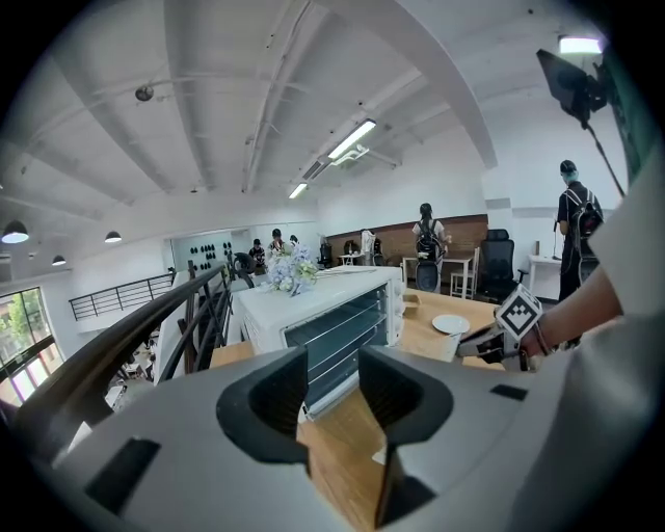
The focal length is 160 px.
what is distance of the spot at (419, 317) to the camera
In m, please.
0.670 meters
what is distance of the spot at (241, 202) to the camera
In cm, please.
525.1 centimeters
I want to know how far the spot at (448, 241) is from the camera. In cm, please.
274.9 centimeters
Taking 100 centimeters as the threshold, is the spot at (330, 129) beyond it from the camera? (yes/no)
Yes
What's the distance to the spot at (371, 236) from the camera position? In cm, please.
395.2 centimeters
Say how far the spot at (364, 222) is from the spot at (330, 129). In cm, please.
275.4 centimeters
